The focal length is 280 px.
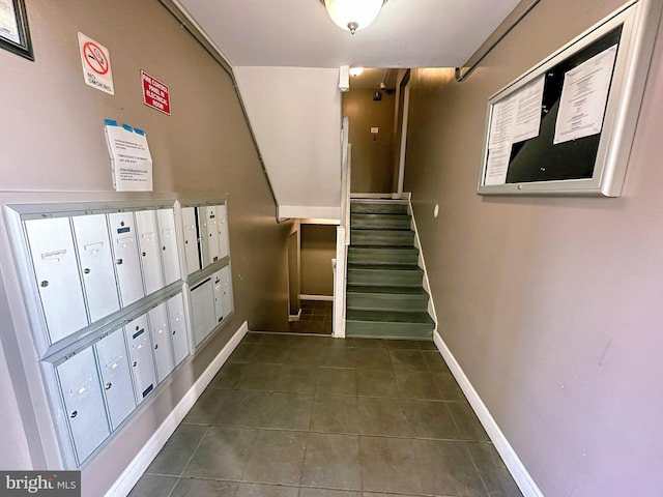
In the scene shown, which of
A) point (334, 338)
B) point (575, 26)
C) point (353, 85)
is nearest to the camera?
point (575, 26)

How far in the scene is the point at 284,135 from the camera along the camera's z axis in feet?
9.04

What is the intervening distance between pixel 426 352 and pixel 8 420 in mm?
2438

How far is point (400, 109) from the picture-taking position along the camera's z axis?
16.5 ft

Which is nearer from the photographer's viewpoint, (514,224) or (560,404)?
(560,404)

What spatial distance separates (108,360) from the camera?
113cm

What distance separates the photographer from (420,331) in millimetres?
2652

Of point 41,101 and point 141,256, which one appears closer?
point 41,101

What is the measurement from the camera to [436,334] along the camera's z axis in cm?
256

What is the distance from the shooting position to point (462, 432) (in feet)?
5.32

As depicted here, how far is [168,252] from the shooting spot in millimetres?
1513

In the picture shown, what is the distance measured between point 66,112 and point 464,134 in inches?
88.5

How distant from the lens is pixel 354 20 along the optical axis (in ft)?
4.41

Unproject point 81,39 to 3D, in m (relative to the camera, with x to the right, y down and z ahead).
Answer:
(-0.92, -0.77, 1.02)

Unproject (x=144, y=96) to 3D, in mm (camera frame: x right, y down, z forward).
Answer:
(-901, -731, 1343)

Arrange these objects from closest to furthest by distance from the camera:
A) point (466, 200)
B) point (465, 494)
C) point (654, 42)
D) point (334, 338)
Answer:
point (654, 42)
point (465, 494)
point (466, 200)
point (334, 338)

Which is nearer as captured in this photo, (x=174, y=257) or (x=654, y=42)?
(x=654, y=42)

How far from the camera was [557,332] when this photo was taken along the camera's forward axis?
44.6 inches

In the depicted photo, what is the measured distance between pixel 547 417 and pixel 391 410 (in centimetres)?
86

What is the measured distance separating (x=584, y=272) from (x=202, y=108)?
2.22 m

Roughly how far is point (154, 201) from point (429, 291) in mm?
2510

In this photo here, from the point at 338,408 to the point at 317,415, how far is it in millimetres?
143

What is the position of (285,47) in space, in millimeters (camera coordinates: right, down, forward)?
(-315, -1377, 1904)
